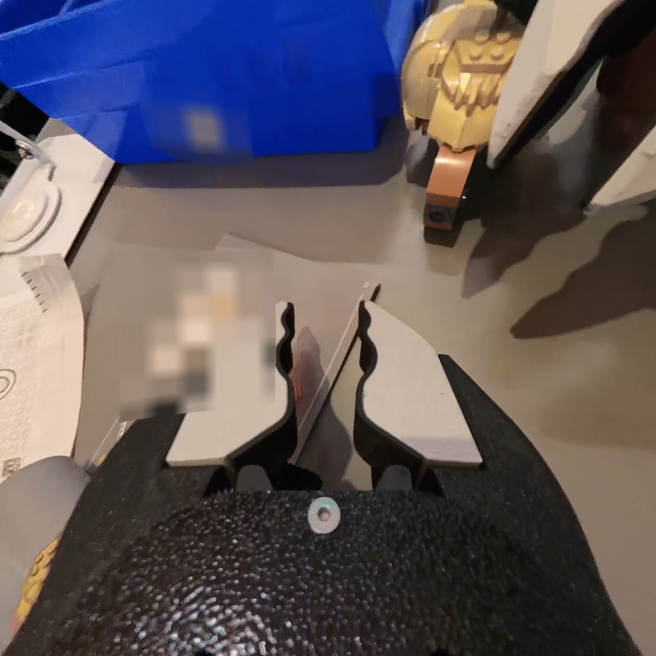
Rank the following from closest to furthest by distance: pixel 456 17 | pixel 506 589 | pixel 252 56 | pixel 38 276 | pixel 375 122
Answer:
1. pixel 506 589
2. pixel 456 17
3. pixel 252 56
4. pixel 375 122
5. pixel 38 276

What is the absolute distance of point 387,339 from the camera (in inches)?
3.91

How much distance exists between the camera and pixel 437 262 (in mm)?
158

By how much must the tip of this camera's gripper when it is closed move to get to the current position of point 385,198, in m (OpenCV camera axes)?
(0.038, -0.075, 0.038)

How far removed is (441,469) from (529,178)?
0.18 m

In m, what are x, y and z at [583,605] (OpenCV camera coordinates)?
(0.039, 0.043, 0.042)

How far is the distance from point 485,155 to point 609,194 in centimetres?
12.6

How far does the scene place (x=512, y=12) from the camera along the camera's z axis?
0.10 meters

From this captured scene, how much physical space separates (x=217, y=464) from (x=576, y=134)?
239mm

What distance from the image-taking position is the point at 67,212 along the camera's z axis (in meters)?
0.27

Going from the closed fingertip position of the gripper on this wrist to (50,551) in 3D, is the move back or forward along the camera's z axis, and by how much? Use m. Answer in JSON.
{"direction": "back", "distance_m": 0.019}

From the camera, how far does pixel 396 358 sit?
0.298ft

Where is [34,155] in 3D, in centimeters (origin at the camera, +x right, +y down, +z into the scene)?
(-31.4, -18.4, 29.4)

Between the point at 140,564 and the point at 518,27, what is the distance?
0.661 feet

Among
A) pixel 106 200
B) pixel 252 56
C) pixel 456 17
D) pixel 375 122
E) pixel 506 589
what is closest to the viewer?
pixel 506 589

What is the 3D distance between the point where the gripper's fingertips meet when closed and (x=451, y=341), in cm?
6.7

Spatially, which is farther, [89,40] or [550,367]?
[89,40]

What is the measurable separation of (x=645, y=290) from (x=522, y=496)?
13.8 cm

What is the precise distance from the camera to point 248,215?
0.688 ft

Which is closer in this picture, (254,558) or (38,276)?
(254,558)

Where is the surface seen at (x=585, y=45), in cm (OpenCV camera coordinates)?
(6.4, -7.0, 6.8)

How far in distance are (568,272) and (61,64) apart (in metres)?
0.33

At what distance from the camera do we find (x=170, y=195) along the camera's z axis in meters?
0.24

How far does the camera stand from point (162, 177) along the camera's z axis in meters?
0.25

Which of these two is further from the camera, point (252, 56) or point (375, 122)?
point (375, 122)

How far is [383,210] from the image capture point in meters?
0.18

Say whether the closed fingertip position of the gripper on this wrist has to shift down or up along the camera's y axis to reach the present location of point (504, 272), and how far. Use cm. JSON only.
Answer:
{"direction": "up", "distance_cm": 1.9}
